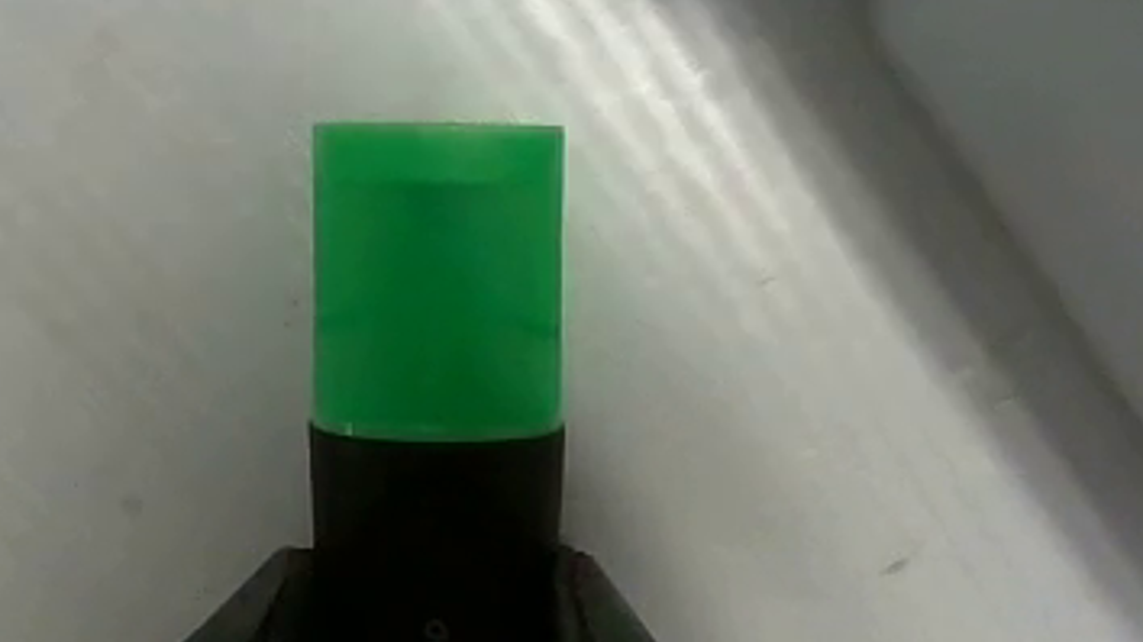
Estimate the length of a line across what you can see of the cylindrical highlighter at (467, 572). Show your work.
Real size ≈ 2.5 cm
Endpoints: (318, 572), (550, 572)
Size in pixels = 550 − 318 = 232 px
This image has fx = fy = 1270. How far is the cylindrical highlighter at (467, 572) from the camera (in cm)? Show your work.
Depth = focal length × real size / size in pixels = 1270 × 2.5 / 232 = 13.7 cm
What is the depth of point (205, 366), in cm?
14.4
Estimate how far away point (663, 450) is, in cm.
14.7
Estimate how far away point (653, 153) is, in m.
0.14
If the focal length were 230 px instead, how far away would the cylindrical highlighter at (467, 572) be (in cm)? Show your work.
Depth = focal length × real size / size in pixels = 230 × 2.5 / 232 = 2.5 cm
